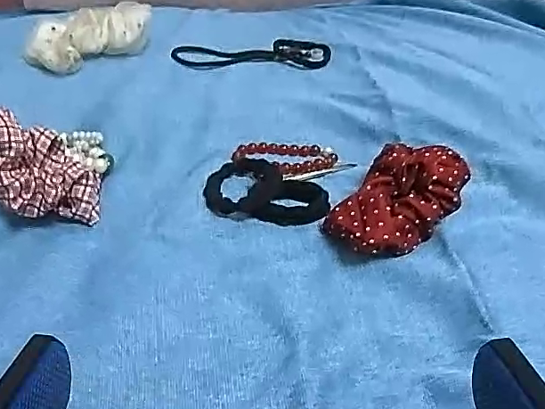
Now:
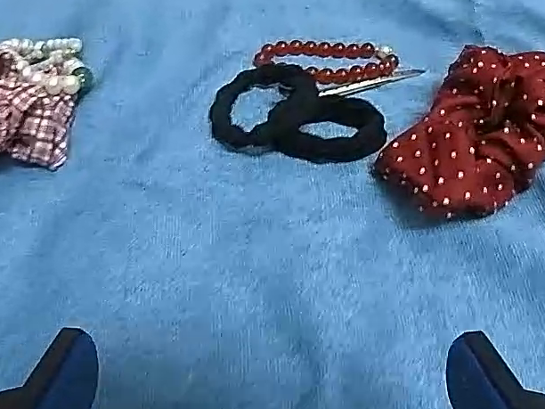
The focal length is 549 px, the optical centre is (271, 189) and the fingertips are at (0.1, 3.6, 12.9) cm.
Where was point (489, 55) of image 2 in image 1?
[401, 148]
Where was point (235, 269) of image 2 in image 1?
[231, 289]
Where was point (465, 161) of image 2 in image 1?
[384, 216]
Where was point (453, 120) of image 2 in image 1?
[376, 193]
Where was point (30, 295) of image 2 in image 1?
[83, 309]
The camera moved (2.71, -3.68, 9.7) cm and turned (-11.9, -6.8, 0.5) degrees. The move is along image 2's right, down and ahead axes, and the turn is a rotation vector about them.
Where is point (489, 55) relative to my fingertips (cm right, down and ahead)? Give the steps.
In image 1: (401, 148)
Lens distortion: too large to triangulate
Depth by eye ≈ 21.3 cm
Right of the camera ≈ 9.2 cm
Down from the camera ≈ -5.6 cm
Offset = (right, down, depth) − fingertips = (9.2, -5.6, 21.3) − (0.1, 3.6, 12.9) = (9.1, -9.2, 8.4) cm
Would closing now pinch that exact spot? no
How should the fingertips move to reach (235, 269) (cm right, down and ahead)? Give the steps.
In image 1: (231, 289)
Lens distortion: small
Without the rotation = (231, 289) rotated by (11.9, 6.8, -0.5) degrees = (297, 174)
Shift in y = 174 − 269 = -95 px
Pixels from centre = 174 − 189 = -15 px
Depth = (focal length × move down − pixels from centre × move ahead) ÷ shift = (549 × (-3.68) − (-15) × 9.7) ÷ (-95) = (-2020.32 − (-145.5)) ÷ (-95) = -1874.82 ÷ (-95) = 19.7 cm
Right of the camera = (x − centre x) × depth ÷ focal length = (235 − 271) × 19.7 ÷ 549 = -1.3 cm
Down from the camera = (y − centre y) × depth ÷ focal length = (269 − 189) × 19.7 ÷ 549 = 2.9 cm
Offset = (right, down, depth) − fingertips = (-1.3, 2.9, 19.7) − (0.1, 3.6, 12.9) = (-1.4, -0.7, 6.8) cm
Would closing now pinch that exact spot? no
